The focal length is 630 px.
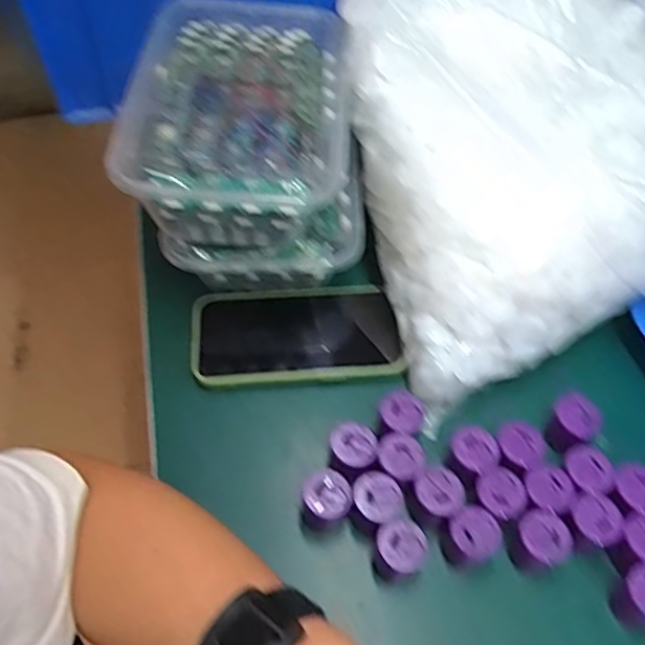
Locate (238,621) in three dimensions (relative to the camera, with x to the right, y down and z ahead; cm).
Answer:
(-3.7, 13.0, 27.6)

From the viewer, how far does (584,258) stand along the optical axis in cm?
39.2

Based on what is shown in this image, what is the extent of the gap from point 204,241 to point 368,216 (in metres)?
0.124

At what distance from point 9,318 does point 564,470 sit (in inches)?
56.78

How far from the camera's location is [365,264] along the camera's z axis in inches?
19.05

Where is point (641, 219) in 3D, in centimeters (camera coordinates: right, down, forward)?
(19.6, -6.4, 39.1)

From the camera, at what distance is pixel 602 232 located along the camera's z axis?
385mm

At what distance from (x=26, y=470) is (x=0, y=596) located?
2.62 inches

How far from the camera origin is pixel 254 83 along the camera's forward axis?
44.9cm

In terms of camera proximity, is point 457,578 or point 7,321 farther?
point 7,321

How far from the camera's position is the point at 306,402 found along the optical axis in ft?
1.479

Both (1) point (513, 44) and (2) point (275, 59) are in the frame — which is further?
(2) point (275, 59)

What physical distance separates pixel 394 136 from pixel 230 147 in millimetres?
108

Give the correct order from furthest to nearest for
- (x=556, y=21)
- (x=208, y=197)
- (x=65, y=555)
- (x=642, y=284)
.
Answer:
(x=556, y=21)
(x=642, y=284)
(x=208, y=197)
(x=65, y=555)

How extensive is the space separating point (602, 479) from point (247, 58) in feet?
1.236

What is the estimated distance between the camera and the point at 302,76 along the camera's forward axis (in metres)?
0.460

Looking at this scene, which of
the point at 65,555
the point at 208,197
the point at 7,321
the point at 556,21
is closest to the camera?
the point at 65,555

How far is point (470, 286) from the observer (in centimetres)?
40.1

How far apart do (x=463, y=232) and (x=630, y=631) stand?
25.4 centimetres

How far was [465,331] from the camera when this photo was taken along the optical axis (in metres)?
0.414

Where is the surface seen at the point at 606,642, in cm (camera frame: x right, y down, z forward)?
(16.6, 18.7, 37.0)

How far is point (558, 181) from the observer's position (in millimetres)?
428
